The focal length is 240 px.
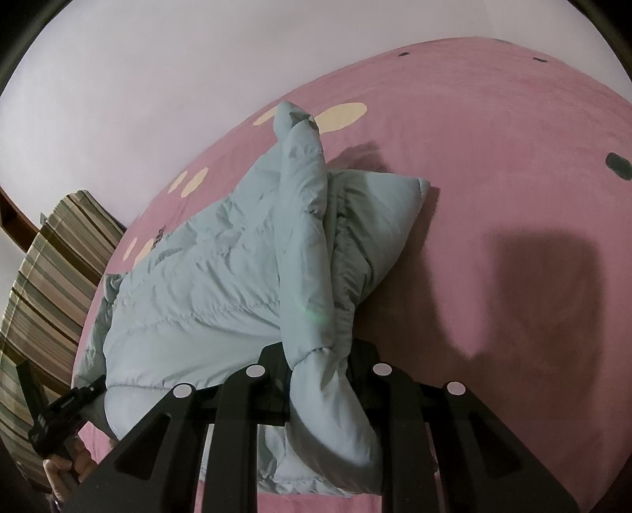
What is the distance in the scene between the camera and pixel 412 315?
0.12 metres

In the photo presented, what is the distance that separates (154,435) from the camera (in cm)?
4.4

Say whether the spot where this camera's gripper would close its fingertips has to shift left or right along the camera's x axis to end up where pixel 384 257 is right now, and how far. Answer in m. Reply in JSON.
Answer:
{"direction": "right", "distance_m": 0.034}

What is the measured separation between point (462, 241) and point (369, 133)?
0.16 metres

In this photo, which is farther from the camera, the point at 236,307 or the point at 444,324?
the point at 236,307

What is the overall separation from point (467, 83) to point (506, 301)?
28.6 centimetres

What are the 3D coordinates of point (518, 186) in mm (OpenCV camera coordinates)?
(133, -50, 116)

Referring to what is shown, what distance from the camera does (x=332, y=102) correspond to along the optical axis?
32.6 centimetres

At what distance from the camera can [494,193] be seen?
0.12 metres

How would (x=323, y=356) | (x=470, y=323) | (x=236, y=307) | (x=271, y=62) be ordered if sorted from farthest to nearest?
1. (x=271, y=62)
2. (x=236, y=307)
3. (x=470, y=323)
4. (x=323, y=356)

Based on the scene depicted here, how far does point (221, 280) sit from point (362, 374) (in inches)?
5.57

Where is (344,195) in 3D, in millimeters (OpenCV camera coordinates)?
(15, -39, 140)

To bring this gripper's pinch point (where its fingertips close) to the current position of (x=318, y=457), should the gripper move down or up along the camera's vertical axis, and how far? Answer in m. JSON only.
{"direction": "down", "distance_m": 0.026}

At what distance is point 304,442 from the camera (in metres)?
0.06

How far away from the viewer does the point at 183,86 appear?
467 mm

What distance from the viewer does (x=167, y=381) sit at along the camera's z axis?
0.16 metres

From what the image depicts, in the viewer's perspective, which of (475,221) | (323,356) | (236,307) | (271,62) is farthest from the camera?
(271,62)

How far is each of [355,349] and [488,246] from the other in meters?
0.09

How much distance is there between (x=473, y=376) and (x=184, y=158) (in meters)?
0.88

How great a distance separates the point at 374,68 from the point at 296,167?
0.41 metres

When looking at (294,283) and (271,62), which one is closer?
(294,283)

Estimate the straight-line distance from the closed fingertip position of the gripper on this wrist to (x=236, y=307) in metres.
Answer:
0.07

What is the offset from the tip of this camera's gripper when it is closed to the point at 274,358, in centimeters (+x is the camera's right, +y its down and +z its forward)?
(-1.9, 0.3, -3.9)

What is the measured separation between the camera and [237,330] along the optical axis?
0.511 ft

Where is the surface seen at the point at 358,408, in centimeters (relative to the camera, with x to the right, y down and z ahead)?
(1.2, 4.5, 6.3)

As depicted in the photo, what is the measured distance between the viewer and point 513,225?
108 mm

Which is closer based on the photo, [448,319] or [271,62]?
[448,319]
